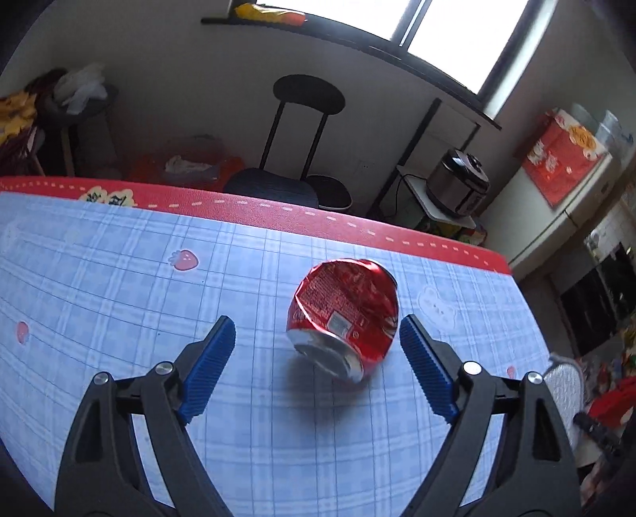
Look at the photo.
Which sits further from the lens, the surface at column 275, row 349 or the surface at column 232, row 450?
=> The surface at column 275, row 349.
Of the surface at column 325, row 414 and the surface at column 352, row 205, which one is farther from the camera?
=> The surface at column 352, row 205.
The blue checked tablecloth @ column 119, row 286 is how far from the surface at column 275, row 349?
=> 15.7 centimeters.
